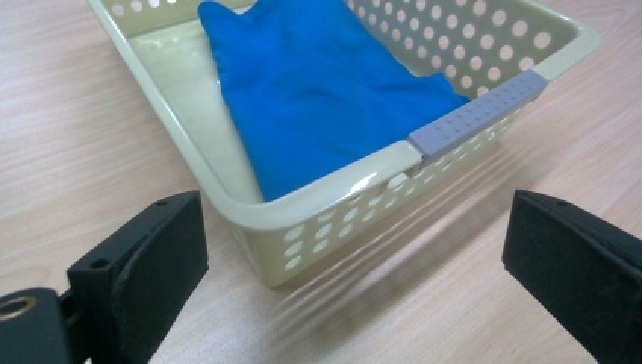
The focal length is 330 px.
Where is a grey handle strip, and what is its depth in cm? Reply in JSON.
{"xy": [442, 135], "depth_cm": 11.7}
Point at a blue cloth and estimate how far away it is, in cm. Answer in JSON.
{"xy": [326, 100], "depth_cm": 21.5}
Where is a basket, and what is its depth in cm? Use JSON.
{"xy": [501, 46], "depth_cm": 21.0}
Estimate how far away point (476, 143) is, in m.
0.196
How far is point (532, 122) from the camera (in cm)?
25.3
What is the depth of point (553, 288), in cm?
7.6
